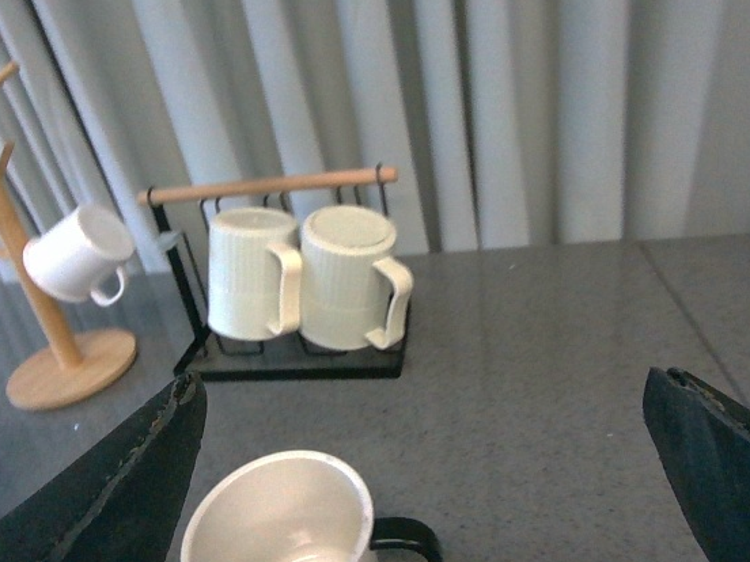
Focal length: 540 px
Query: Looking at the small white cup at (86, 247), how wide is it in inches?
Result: Around 3.7 inches.
